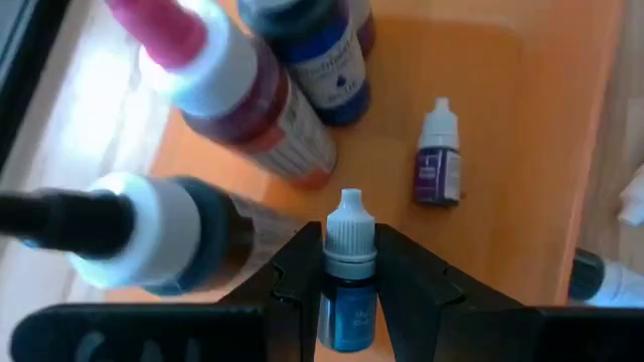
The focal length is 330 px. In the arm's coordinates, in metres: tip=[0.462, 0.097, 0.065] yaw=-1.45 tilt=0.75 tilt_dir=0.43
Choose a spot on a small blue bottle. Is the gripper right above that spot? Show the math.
Small blue bottle: pixel (349, 270)
Going straight down, the gripper lands at: (354, 240)
Offset right in the image ≈ 0.002 m
Offset up in the image ≈ -0.011 m
Image right, in the arm's axes = (cos(yaw), sin(yaw)) = (cos(-1.45), sin(-1.45)) = (0.121, -0.993)
Image up, in the arm's axes = (-sin(yaw), cos(yaw)) = (0.993, 0.121)
Move = offset right × image right + offset up × image up = 0.002 × (0.121, -0.993) + (-0.011) × (0.993, 0.121) = (-0.011, -0.003) m
Target = tip + move = (0.462, 0.097) + (-0.011, -0.003) = (0.451, 0.094) m
Length of the move = √((-0.011)² + (-0.003)²) = 0.011 m
Lined up (within 0.02 m)? 0.011 < 0.02, so yes
